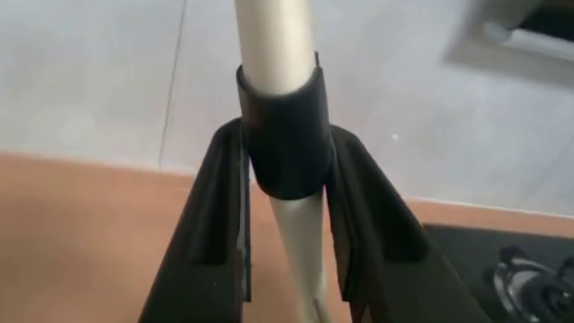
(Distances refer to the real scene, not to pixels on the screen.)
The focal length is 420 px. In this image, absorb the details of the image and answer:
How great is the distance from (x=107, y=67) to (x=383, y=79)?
0.44 m

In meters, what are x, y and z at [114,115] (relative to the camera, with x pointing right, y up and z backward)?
(-0.285, 0.076, -0.662)

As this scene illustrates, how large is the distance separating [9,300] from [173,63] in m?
0.38

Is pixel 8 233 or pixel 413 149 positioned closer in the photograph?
pixel 8 233

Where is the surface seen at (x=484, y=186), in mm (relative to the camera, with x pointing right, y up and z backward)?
(429, -54, -942)

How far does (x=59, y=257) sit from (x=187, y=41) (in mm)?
346

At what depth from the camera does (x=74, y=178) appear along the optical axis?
625mm

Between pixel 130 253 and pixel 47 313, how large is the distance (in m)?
0.13

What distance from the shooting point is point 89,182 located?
24.84 inches

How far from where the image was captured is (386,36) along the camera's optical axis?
0.66 metres

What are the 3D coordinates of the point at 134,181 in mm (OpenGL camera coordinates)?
(-251, -32, -667)

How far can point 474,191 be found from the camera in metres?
0.95

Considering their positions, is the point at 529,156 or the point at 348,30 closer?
the point at 348,30

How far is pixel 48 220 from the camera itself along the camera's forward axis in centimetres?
55.3

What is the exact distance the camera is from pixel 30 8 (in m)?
0.53

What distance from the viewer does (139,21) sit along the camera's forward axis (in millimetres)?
569

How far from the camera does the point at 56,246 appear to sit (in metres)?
0.53

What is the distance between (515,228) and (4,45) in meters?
1.05

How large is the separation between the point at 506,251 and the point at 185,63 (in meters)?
0.71

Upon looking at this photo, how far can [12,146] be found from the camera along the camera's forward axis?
0.65 metres

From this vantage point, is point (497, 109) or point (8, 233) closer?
point (8, 233)
